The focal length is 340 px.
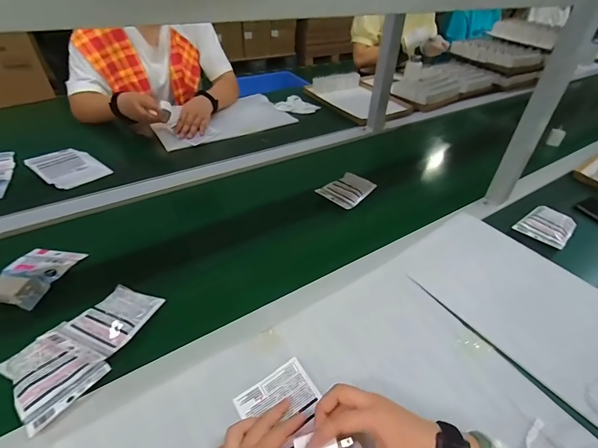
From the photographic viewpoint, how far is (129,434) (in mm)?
403

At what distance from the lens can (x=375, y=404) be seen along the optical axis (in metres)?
0.378

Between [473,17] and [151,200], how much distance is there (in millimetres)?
2028

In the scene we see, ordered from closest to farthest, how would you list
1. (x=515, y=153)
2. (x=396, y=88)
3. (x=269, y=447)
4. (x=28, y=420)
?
(x=269, y=447) < (x=28, y=420) < (x=515, y=153) < (x=396, y=88)

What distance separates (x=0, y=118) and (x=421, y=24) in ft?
5.512

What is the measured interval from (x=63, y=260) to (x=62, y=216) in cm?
20.4

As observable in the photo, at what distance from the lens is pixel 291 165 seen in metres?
0.852

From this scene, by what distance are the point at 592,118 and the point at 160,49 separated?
133.6 centimetres

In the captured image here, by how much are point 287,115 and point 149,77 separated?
1.444ft

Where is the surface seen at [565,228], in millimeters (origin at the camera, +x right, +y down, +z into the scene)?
(571, 9, 685)

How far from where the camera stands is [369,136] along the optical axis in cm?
107.3

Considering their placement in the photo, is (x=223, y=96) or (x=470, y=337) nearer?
(x=470, y=337)

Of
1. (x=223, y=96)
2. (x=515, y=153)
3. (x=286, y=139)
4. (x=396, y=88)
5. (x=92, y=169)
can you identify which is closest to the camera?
(x=515, y=153)

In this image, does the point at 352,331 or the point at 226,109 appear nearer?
the point at 352,331

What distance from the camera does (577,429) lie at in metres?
0.408

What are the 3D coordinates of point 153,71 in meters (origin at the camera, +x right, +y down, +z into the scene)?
(-0.451, -0.478, 1.100)

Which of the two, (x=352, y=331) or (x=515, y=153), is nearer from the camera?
(x=352, y=331)

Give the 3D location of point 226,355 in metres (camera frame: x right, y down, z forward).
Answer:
(-0.100, 0.184, 0.486)

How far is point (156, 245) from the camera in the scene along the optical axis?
83.4cm

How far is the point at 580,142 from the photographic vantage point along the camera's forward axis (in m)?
1.009

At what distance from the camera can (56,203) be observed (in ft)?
2.572

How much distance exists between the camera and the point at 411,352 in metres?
0.492

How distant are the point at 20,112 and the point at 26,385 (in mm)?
1017
